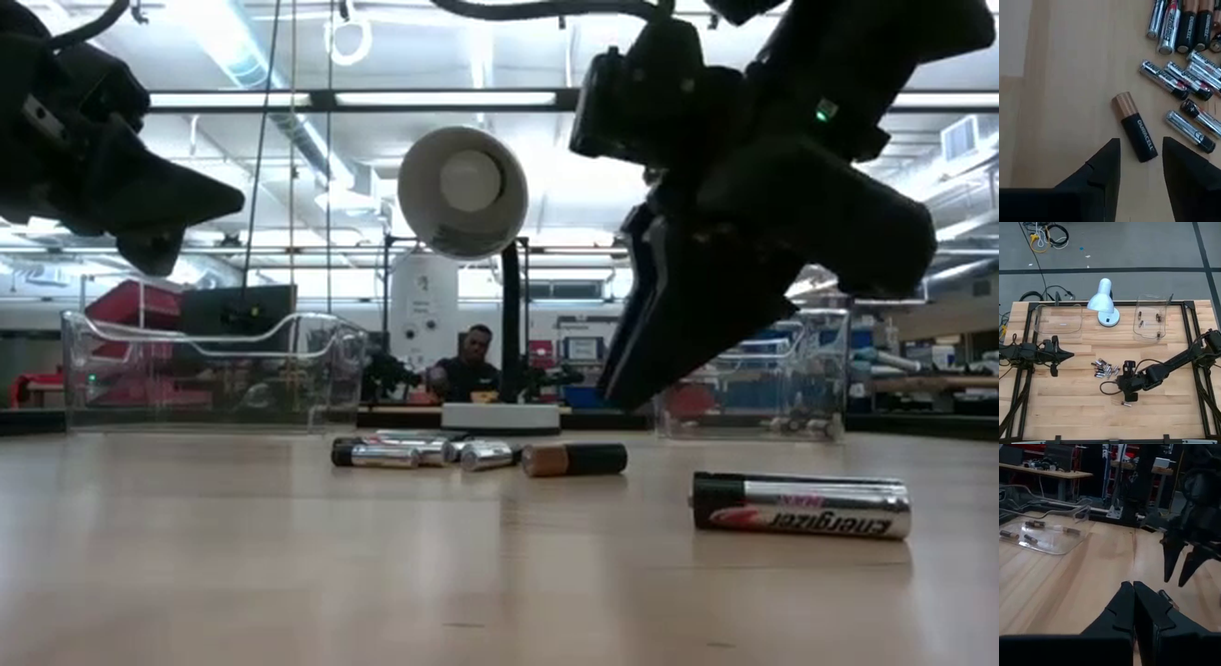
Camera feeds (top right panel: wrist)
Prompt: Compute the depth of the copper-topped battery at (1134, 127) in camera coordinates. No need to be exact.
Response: Depth: 14 centimeters.

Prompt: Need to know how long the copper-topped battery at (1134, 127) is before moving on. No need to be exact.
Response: 5 centimeters.

